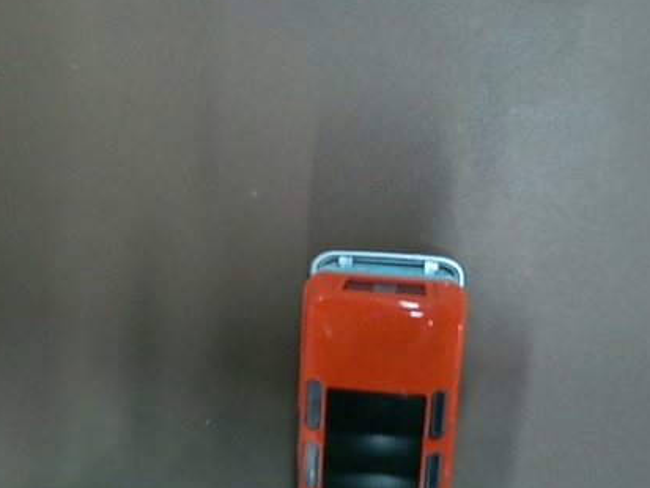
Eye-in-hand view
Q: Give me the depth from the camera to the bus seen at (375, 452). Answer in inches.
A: 6.6
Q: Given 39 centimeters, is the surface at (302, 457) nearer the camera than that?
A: yes
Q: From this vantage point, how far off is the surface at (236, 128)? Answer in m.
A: 0.206
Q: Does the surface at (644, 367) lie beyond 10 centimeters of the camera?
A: yes
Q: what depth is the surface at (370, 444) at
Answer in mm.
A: 167
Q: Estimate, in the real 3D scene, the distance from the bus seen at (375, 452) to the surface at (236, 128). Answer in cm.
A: 11.2
